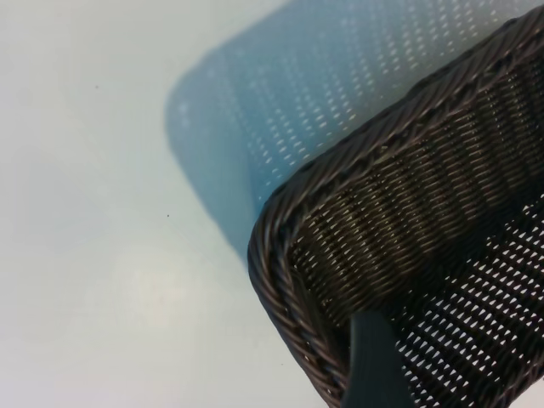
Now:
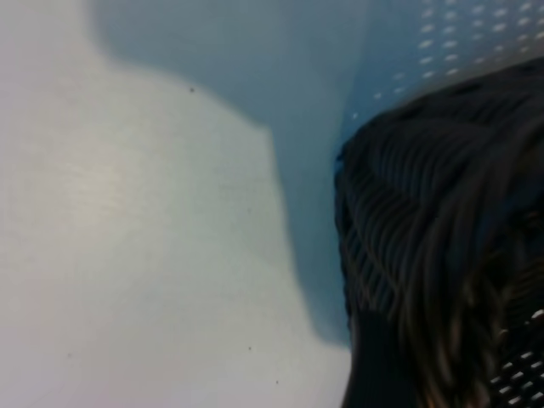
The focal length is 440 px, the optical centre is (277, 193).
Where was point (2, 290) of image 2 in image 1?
[102, 308]
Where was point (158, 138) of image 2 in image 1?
[152, 209]
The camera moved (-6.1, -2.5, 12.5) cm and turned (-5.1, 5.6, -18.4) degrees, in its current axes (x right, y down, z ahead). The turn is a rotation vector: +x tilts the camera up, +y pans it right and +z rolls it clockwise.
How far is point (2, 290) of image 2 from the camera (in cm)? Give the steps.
Same point in image 1: (102, 308)
Lens distortion: small
Without the rotation = (102, 308) rotated by (5.1, -5.6, 18.4) degrees = (31, 202)
Disparity in y = 202 - 290 = -88 px
Pixels from centre = 202 - 193 = 9 px
Depth = (focal length × move down - pixels from centre × move ahead) / disparity = (440 × (-2.5) - 9 × 12.5) / (-88) = (-1100 - 112.5) / (-88) = -1212.5 / (-88) = 13.8 cm
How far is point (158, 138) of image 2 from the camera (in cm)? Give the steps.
Same point in image 1: (152, 209)
Lens distortion: small
Without the rotation = (152, 209) rotated by (5.1, -5.6, 18.4) degrees = (112, 121)
Disparity in x = 112 - 158 = -46 px
Pixels from centre = 112 - 277 = -165 px
Depth = (focal length × move right - pixels from centre × move ahead) / disparity = (440 × (-6.1) - (-165) × 12.5) / (-46) = (-2684 - (-2062.5)) / (-46) = -621.5 / (-46) = 13.5 cm
